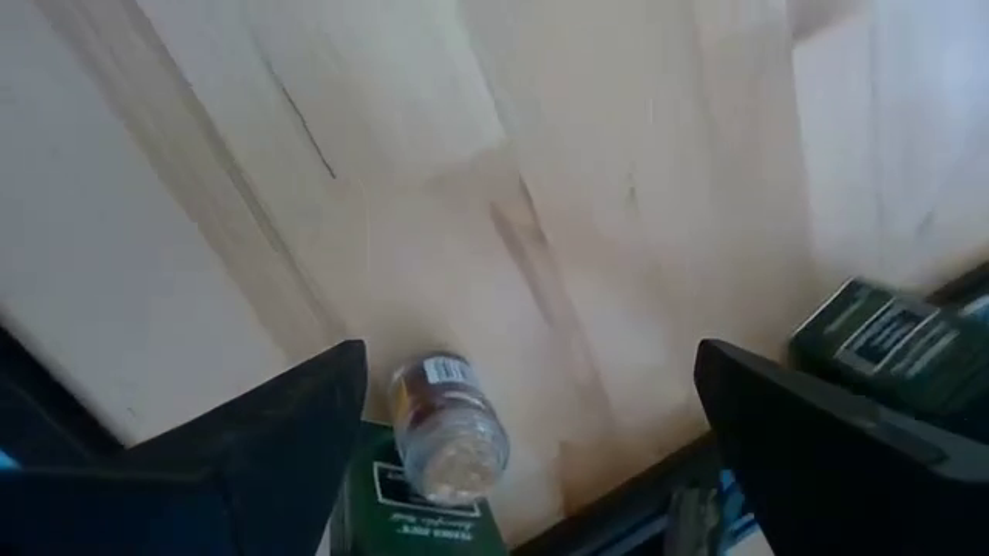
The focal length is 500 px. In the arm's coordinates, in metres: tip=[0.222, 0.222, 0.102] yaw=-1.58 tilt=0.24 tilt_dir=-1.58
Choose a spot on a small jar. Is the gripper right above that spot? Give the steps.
Small jar: at (448, 425)
Where the gripper would land: (456, 233)
Gap right in the image ≈ -0.012 m
Gap up in the image ≈ -0.060 m
Image right, in the arm's axes = (cos(yaw), sin(yaw)) = (cos(-1.58), sin(-1.58)) = (-0.009, -1.000)
Image up, in the arm's axes = (-sin(yaw), cos(yaw)) = (1.000, -0.009)
Move = gap right × image right + gap up × image up = -0.012 × (-0.009, -1.000) + (-0.060) × (1.000, -0.009) = (-0.060, 0.013) m
New position = tip + move = (0.222, 0.222) + (-0.060, 0.013) = (0.162, 0.235) m
Distance to move = √((-0.060)² + 0.013²) = 0.061 m
Lined up (within 0.02 m)? 0.061 ≥ 0.02, so no
